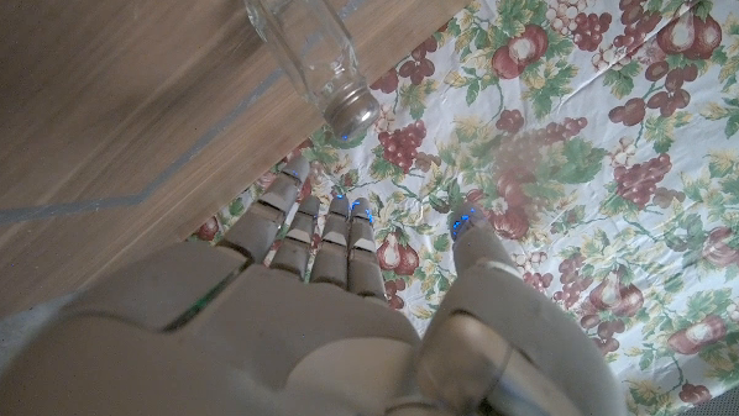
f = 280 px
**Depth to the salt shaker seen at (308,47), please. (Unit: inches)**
6.3 in

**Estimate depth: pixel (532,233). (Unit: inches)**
20.5 in

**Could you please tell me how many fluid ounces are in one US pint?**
16 US fluid ounces

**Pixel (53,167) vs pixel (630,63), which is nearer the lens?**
Pixel (53,167)

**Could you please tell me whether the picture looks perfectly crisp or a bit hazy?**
The picture looks a bit hazy and soft, with a slightly blurry smudge over part of it.

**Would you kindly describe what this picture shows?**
A grey robotic hand reaches over a fruit-patterned tablecloth beside a wood-grain surface, near a clear glass container with a metallic cap.

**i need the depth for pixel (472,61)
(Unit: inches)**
19.5 in

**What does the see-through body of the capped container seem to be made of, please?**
Clear glass

